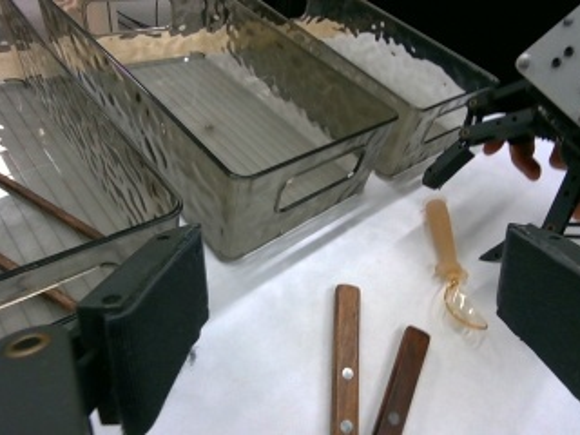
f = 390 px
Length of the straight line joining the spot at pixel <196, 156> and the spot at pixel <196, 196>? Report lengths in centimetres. 3.1cm
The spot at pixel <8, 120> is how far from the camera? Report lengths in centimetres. 31.1cm
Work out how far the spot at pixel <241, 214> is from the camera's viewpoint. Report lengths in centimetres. 23.2cm
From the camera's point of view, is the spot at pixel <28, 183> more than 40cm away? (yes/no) no
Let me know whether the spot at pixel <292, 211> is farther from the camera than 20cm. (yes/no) yes
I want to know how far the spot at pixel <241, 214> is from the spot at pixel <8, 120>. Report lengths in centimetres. 21.2cm
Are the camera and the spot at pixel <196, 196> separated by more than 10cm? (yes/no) yes
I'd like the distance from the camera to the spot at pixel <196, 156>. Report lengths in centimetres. 22.8cm
